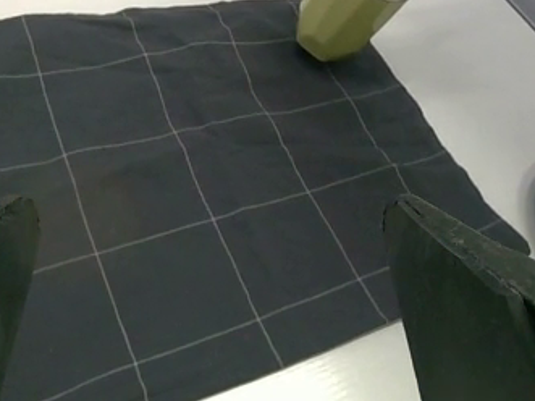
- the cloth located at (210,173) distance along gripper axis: 228 mm.
